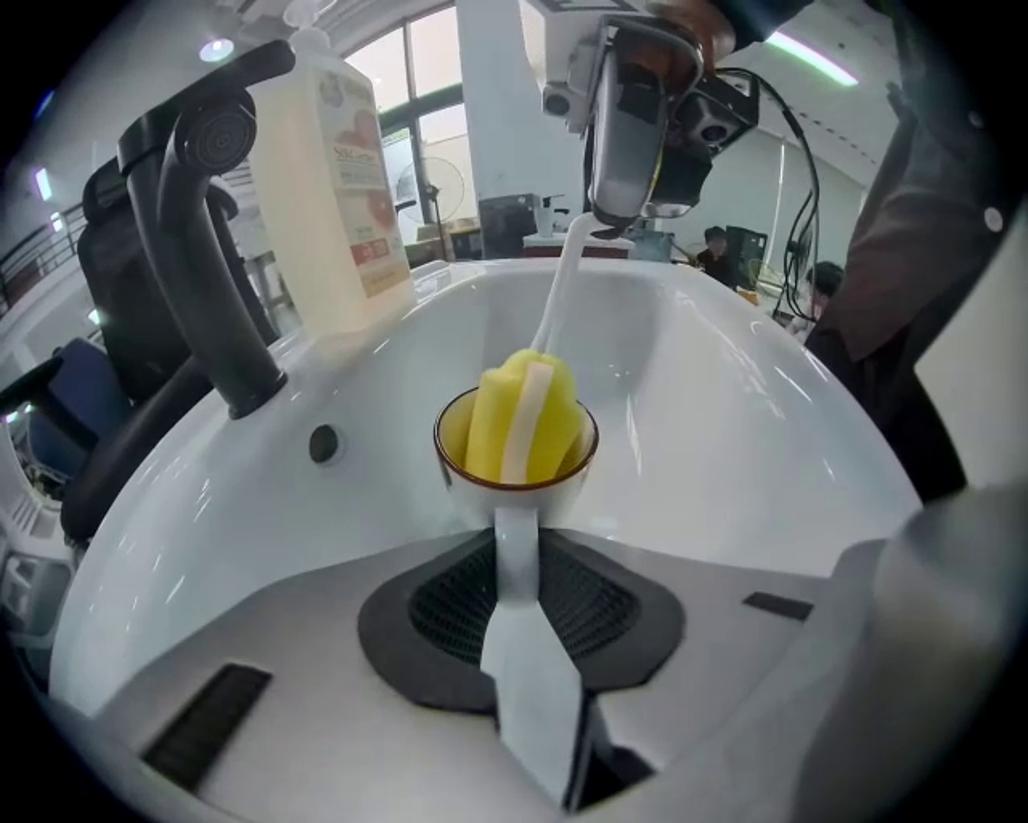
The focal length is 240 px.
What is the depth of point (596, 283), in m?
0.256
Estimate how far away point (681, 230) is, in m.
2.368
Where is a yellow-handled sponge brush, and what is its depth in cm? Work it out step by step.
Pixel: (526, 418)
Opposite edges: (474, 409), (580, 427)
Apparent span = sqrt((580 - 474)^2 + (427 - 409)^2) = 108 px
Real span ≈ 5.2 cm
Distance from the camera = focal length * real span / apparent span = 240 * 5.2 / 108 = 11.6 cm
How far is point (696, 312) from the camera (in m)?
0.177
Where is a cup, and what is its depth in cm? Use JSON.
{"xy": [516, 510], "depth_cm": 10.3}
